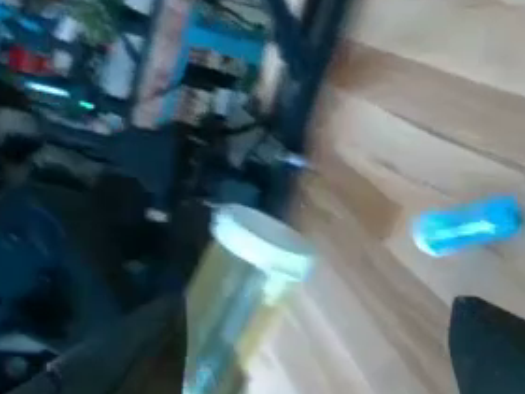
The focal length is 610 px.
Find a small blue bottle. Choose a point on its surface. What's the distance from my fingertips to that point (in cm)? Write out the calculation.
Where the fingertips would meet: at (330, 325), depth ≈ 11.0 cm
Small blue bottle: at (481, 223), depth ≈ 34.6 cm
Ahead = object depth - fingertip depth = 34.6 - 11.0 = 23.6 cm
Right of the fingertips ≈ 10.8 cm
Down from the fingertips ≈ -1.7 cm
Straight-line distance = √(ahead² + right² + down²) = √(23.6² + 10.8² + (-1.7)²) = 26.0 cm
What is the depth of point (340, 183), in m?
0.537
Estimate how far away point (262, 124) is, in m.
0.647
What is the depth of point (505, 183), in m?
0.354
